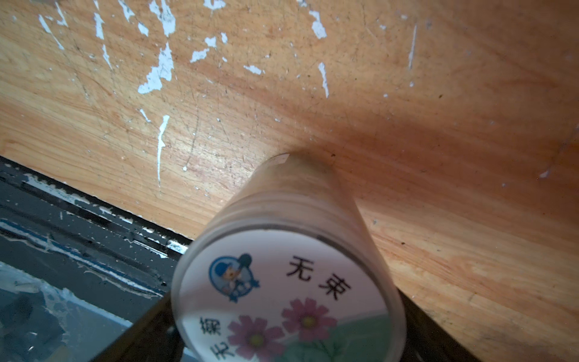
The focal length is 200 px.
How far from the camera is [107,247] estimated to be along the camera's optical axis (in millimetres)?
196

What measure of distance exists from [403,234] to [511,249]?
7.2 centimetres

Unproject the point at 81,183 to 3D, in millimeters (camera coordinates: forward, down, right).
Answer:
(175, 6, -174)

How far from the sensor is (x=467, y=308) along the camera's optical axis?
6.22 inches

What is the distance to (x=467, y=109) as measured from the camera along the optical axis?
12.1cm

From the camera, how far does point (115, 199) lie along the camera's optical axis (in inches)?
6.88

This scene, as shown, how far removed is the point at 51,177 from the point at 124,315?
148mm

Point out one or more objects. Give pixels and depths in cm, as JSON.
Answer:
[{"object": "flower-lid seed container", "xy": [281, 281], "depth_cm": 6.3}]

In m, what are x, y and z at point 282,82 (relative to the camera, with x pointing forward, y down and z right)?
(0.130, -0.056, 0.000)

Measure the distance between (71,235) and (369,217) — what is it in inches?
10.86

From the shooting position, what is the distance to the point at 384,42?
11.7cm

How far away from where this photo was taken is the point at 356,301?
6.2 cm

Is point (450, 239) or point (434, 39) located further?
point (450, 239)

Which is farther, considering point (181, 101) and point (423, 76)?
point (181, 101)

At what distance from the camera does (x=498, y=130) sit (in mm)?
122

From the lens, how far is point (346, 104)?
0.423 ft

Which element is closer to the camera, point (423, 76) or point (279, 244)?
point (279, 244)

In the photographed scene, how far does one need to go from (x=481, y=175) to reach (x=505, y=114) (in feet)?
0.116
